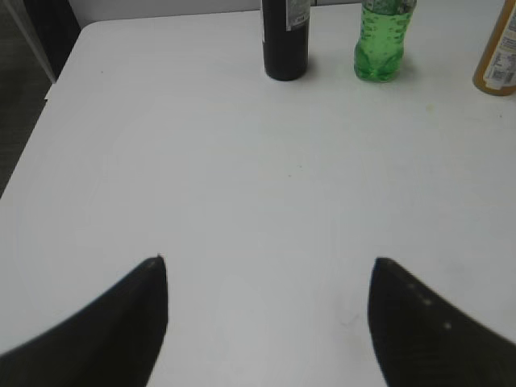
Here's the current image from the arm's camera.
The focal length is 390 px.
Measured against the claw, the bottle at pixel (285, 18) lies right.
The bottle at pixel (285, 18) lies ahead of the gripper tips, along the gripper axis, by 40 cm.
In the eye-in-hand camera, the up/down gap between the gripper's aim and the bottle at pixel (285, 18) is 9 cm up.
